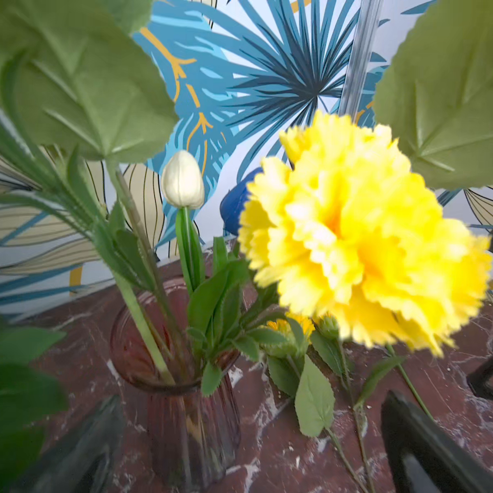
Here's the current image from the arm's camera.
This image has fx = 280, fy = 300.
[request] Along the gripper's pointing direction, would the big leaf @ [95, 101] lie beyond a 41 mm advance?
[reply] yep
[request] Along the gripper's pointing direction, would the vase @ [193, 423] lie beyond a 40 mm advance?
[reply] yep
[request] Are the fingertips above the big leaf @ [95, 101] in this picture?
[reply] nope
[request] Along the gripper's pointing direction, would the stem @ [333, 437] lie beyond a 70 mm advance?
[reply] yep
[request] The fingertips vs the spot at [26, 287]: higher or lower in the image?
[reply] lower
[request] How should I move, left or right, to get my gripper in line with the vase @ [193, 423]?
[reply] left
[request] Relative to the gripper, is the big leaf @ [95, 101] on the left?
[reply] yep
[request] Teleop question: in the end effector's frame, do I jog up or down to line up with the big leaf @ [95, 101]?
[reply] up
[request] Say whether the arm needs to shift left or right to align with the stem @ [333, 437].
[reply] right
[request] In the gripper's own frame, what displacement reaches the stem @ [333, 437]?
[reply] right by 102 mm; down by 268 mm; forward by 144 mm
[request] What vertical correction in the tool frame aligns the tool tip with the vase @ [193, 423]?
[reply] down by 146 mm
